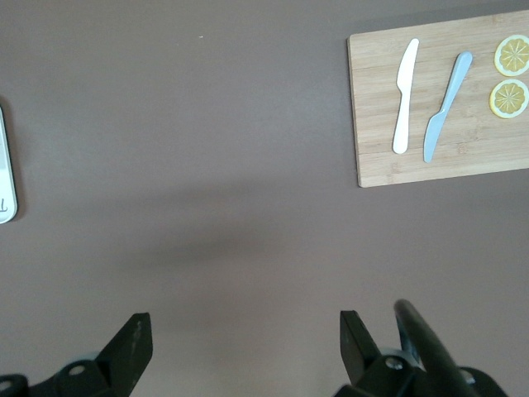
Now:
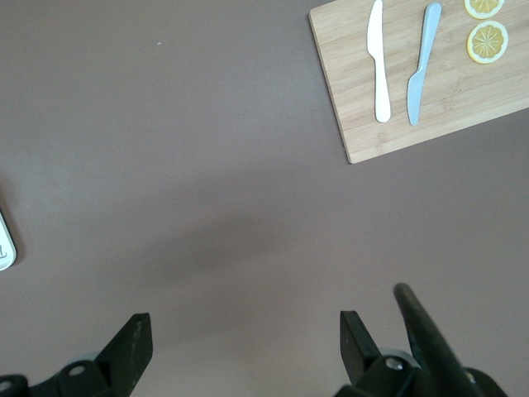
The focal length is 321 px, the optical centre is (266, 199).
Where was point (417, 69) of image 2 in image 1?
[440, 111]
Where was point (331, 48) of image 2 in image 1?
[362, 74]
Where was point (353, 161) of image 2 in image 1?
[363, 185]
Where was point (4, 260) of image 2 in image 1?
[4, 215]
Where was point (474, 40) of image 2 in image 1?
[498, 94]
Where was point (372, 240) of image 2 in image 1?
[366, 265]
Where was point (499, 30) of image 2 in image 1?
[522, 89]
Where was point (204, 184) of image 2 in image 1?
[216, 178]
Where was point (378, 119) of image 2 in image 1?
[395, 150]
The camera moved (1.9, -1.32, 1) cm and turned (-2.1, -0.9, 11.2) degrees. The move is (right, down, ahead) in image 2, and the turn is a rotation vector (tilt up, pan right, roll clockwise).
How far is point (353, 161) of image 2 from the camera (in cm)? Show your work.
In image 1: (363, 185)
Lens distortion: small
Without the rotation = (363, 185) rotated by (2.1, 0.9, -11.2) degrees = (363, 154)
Parallax in x = 363 − 353 = 10 px
Pixels from centre = 363 − 266 = 97 px
Depth = (focal length × move right − pixels from centre × move ahead) ÷ parallax = (321 × 1.9 − 97 × 1) ÷ 10 = (609.9 − 97) ÷ 10 = 512.9 ÷ 10 = 51.3 cm
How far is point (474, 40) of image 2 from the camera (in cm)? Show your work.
In image 1: (498, 94)
Lens distortion: small
Without the rotation = (498, 94) rotated by (2.1, 0.9, -11.2) degrees = (483, 35)
Parallax in x = 483 − 474 = 9 px, too small to triangulate
Depth by eye ≈ 47.3 cm
